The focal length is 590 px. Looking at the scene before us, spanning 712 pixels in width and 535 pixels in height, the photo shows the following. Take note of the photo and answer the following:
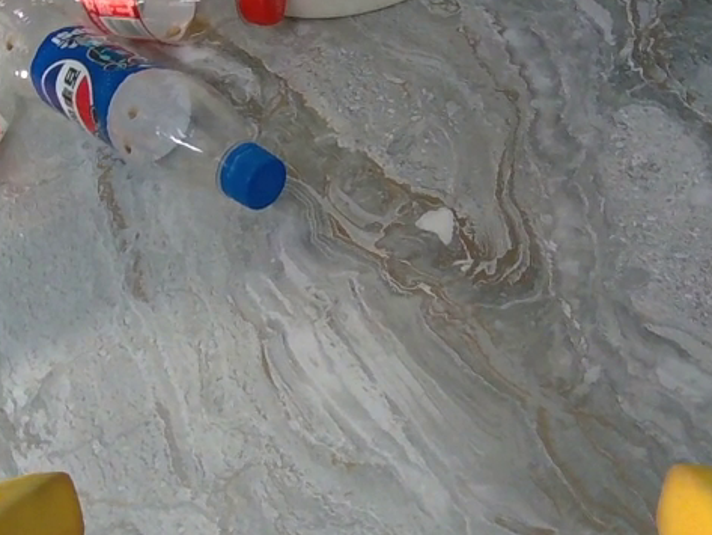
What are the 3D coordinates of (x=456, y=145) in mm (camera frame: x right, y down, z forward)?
(55, -67, 323)

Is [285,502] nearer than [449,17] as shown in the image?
Yes

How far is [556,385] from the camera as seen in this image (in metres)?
0.254

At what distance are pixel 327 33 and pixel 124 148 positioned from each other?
15.5cm

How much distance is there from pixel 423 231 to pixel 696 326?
0.132 meters

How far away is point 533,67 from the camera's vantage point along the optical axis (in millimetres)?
336

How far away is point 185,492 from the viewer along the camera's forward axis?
26.9cm

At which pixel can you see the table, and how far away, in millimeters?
(483, 366), 265 millimeters

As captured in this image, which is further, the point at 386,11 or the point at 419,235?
the point at 386,11

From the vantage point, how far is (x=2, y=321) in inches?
13.26

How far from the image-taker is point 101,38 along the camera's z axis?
0.347 meters

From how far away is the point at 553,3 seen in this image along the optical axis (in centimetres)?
35.4

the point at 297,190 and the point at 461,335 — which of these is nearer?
the point at 461,335

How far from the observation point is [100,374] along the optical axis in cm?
30.7

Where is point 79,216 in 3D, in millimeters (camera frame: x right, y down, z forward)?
(-169, -31, 360)

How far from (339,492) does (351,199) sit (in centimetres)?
15.1

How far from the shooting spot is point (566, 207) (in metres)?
0.292

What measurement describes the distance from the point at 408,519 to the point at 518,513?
45mm
